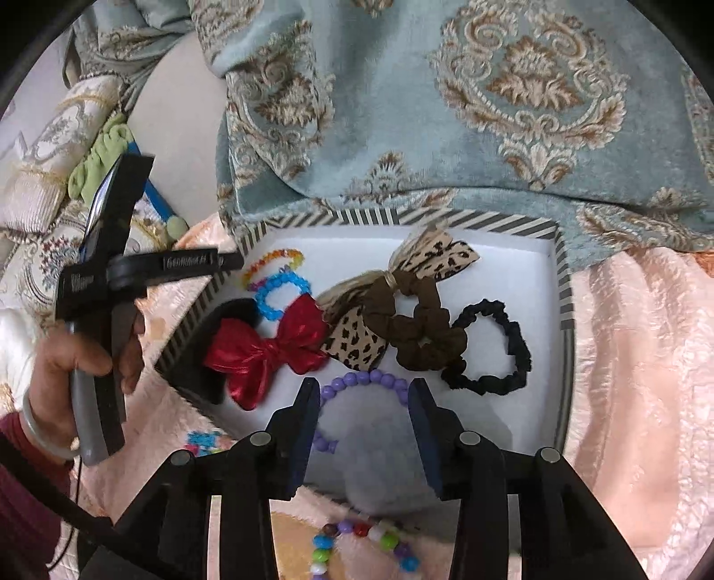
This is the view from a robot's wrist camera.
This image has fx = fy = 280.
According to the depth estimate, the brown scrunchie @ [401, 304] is two hundred six millimetres from the camera.
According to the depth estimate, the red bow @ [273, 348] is two hundred five millimetres from the camera.
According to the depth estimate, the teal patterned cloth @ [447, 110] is two hundred fifteen millimetres from the camera.
